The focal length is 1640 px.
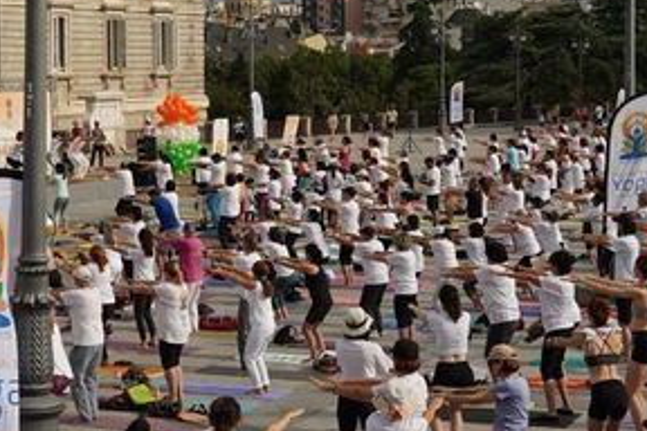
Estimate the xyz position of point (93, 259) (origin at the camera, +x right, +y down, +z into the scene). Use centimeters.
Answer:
(-249, 47, 1770)

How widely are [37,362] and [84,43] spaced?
57.3m

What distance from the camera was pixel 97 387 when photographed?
1779 cm

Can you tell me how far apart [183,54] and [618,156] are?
55.1 metres

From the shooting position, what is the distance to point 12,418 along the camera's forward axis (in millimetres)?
9756

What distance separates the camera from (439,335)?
47.1ft

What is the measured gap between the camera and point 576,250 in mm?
30245

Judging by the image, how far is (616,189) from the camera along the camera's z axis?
2017cm

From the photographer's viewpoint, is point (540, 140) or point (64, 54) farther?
point (64, 54)

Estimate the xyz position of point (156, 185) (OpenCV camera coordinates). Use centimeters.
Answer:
(-330, -60, 3216)

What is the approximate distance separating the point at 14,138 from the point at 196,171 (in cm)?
441

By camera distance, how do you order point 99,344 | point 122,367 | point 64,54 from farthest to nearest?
point 64,54 > point 122,367 > point 99,344

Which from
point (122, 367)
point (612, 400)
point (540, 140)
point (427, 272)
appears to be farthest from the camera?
point (540, 140)

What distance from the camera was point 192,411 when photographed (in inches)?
650

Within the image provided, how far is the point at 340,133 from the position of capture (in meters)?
72.3

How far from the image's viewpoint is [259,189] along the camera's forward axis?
31610 millimetres

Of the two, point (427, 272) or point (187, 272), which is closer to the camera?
point (187, 272)

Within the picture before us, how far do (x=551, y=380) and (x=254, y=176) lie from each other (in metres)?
17.3

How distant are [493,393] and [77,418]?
5.81 meters

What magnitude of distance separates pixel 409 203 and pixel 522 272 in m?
10.6

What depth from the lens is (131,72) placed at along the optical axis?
6987cm

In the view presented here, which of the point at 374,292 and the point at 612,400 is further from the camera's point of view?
the point at 374,292

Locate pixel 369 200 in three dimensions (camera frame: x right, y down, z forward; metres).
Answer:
(0.81, -0.26, 28.92)
